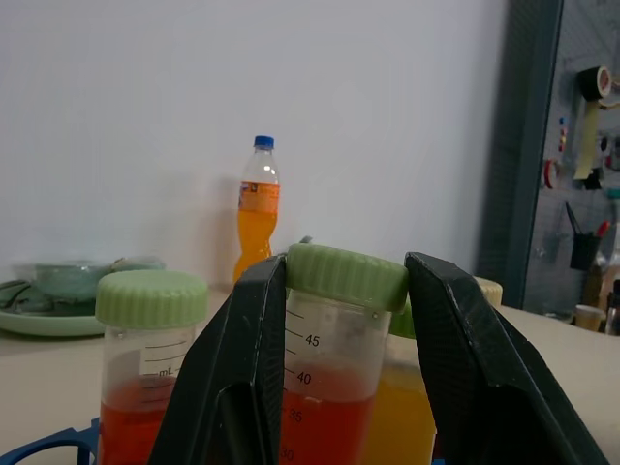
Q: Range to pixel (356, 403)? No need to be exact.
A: 11 cm
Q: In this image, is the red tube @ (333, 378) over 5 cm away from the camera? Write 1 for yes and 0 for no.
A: 1
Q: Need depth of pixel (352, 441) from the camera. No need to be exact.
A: 11 cm
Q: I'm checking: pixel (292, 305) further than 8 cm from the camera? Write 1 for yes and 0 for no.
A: 1
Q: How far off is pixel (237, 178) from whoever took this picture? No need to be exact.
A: 66 cm
